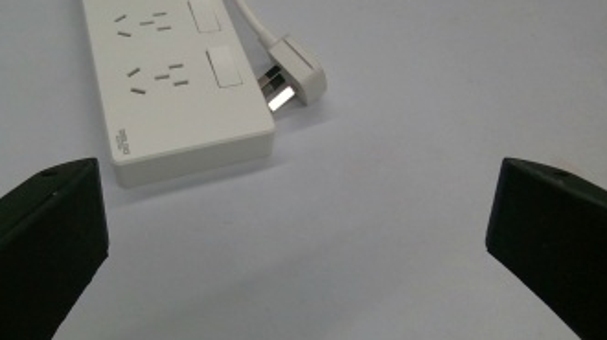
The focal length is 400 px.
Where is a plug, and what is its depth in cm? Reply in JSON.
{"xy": [295, 78], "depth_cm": 22.5}
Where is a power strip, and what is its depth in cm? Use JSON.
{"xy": [184, 109], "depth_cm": 21.0}
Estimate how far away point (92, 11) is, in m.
0.24
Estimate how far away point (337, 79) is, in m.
0.27
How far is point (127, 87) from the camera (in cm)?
21.3
